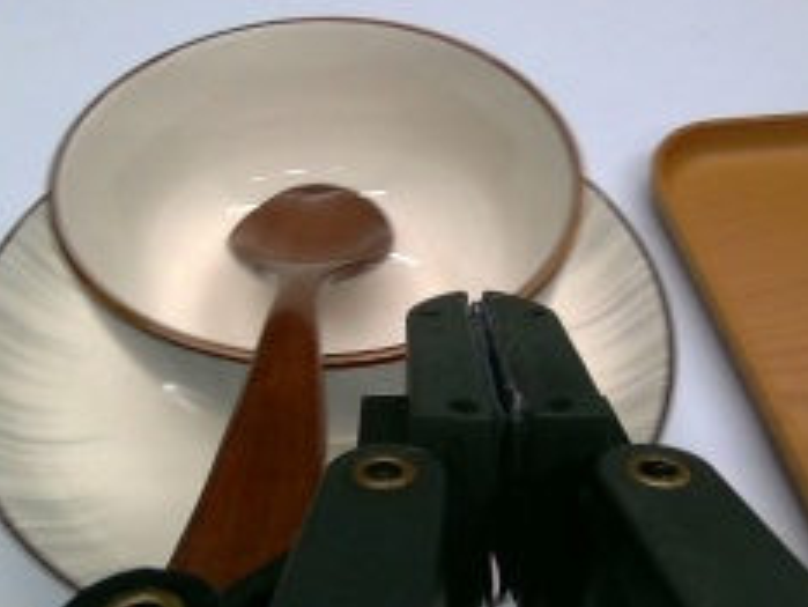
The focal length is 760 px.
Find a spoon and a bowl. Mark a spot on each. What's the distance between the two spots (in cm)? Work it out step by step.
Spoon: pixel (310, 237), depth: about 20.5 cm
Bowl: pixel (362, 105), depth: about 20.9 cm
Difference in the image plane: about 4.0 cm
Depth difference = 20.9 - 20.5 = 0.4 cm
Total distance = sqrt(difference in the image plane^2 + depth difference^2) = sqrt(4.0^2 + 0.4^2) = 4.0 cm
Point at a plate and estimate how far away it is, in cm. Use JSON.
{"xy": [91, 404], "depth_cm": 19.8}
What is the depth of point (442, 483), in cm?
7.4
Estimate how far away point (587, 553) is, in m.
0.083
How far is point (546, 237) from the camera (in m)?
0.169
